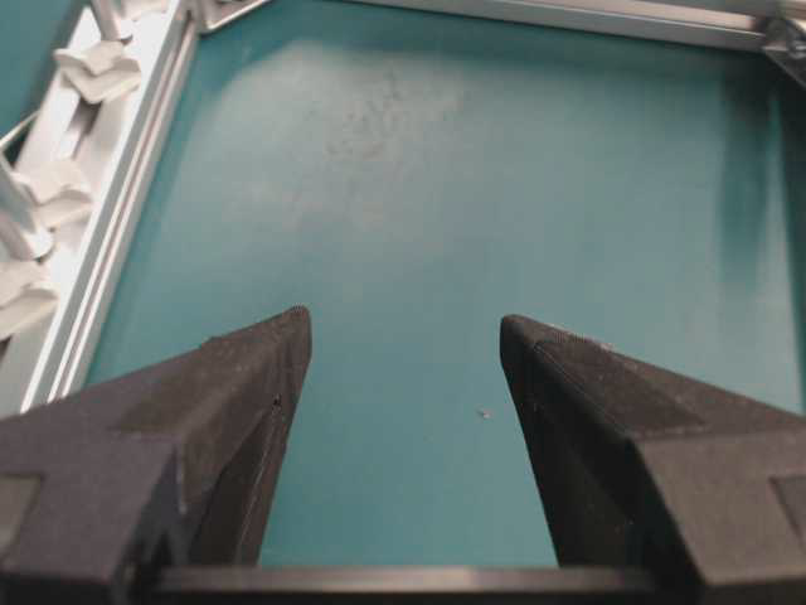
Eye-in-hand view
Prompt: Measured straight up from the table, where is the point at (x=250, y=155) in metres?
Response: approx. 0.000 m

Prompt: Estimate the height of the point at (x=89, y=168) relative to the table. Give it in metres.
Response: approx. 0.032 m

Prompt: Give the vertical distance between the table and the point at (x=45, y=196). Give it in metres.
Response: approx. 0.039 m

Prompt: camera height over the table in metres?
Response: approx. 0.228 m

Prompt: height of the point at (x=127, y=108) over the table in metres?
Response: approx. 0.031 m

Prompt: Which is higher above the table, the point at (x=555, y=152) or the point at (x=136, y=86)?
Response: the point at (x=136, y=86)

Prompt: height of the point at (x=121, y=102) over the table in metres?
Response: approx. 0.032 m

